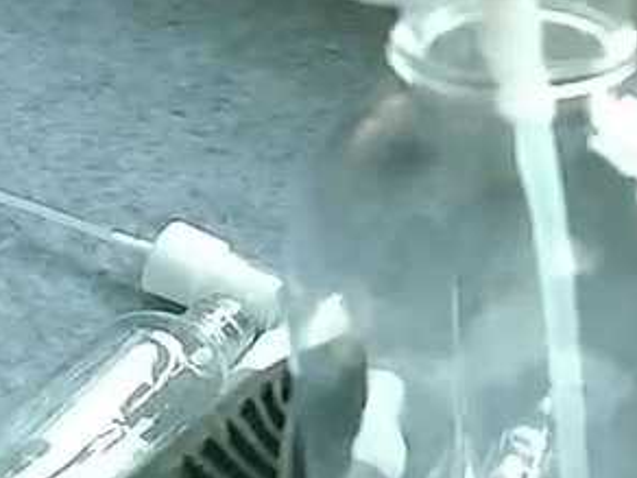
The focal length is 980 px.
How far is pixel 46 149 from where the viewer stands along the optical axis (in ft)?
1.220

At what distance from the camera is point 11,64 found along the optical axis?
41.8 cm

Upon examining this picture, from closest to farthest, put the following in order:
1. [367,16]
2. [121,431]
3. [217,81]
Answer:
[121,431]
[217,81]
[367,16]

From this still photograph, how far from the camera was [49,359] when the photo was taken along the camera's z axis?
29.2 cm

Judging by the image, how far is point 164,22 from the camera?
45.9cm

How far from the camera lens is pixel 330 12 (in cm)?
48.4

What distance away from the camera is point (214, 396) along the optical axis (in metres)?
0.259

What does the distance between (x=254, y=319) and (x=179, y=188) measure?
0.080 m

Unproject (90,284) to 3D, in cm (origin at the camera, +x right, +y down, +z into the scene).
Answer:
(-6.8, 1.3, 31.6)

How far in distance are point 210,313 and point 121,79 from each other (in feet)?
0.567

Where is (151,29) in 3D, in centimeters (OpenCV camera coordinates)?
(-7.4, -9.4, 45.2)

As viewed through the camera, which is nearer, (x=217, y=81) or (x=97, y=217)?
(x=97, y=217)

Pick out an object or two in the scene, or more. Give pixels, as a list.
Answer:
- bottle (513,282)

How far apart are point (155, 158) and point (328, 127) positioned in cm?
7.0

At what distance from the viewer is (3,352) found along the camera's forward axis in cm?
29.3

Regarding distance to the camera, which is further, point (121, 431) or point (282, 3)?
point (282, 3)

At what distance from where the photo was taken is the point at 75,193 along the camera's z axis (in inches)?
13.88

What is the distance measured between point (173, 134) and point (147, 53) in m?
0.065
